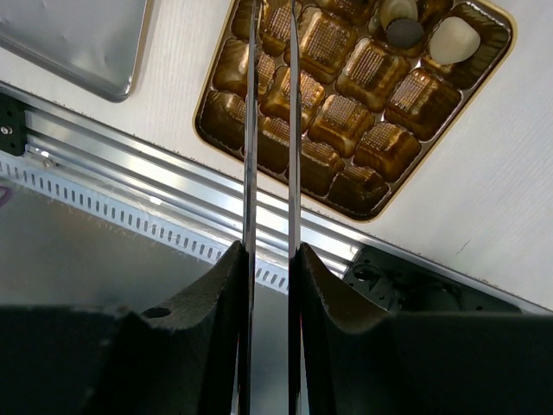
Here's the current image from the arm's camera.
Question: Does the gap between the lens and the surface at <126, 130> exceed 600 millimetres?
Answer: No.

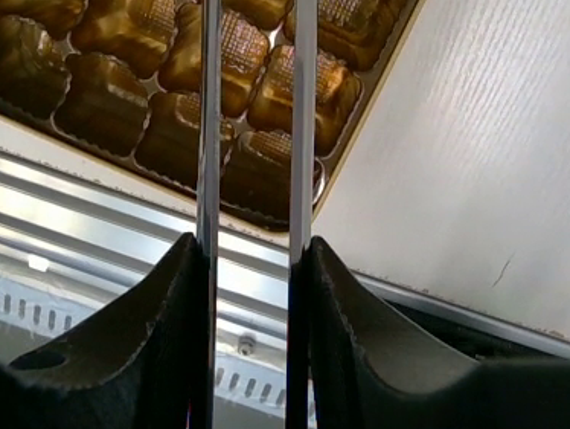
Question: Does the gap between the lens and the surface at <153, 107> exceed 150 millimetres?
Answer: Yes.

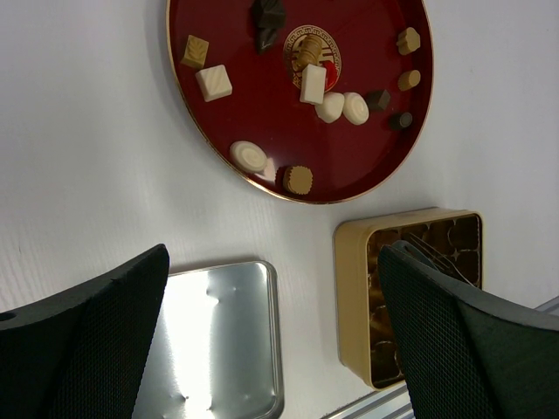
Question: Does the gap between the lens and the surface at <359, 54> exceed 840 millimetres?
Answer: No.

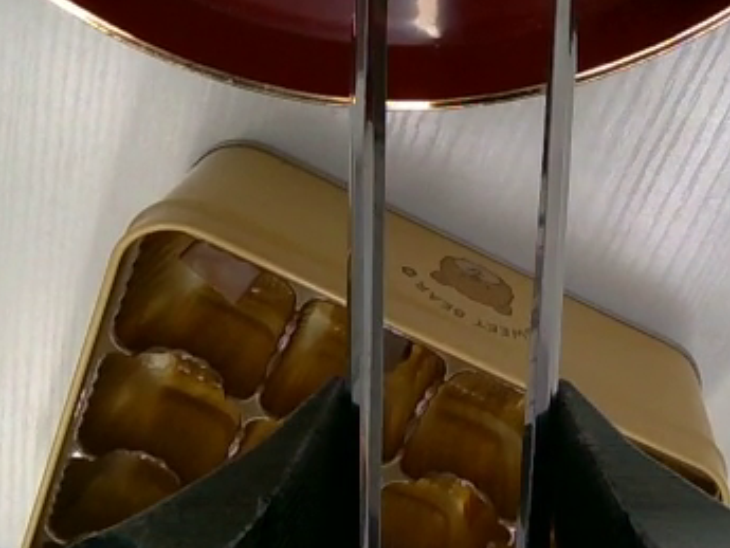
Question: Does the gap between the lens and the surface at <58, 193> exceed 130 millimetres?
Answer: Yes.

